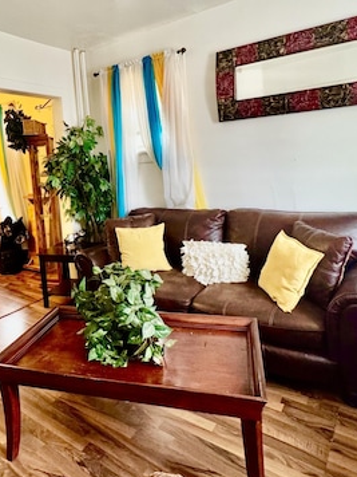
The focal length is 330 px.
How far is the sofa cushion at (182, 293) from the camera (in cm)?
223.4
